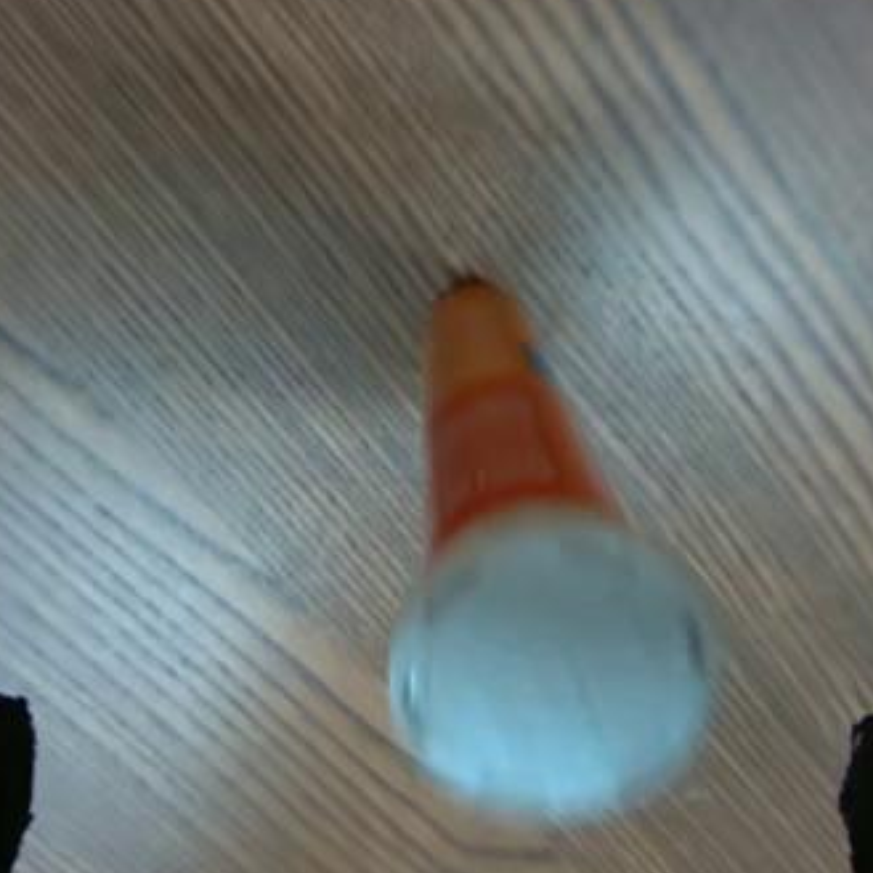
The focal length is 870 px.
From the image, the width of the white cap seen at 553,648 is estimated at 34 millimeters.
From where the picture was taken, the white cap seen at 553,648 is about 87 millimeters away.
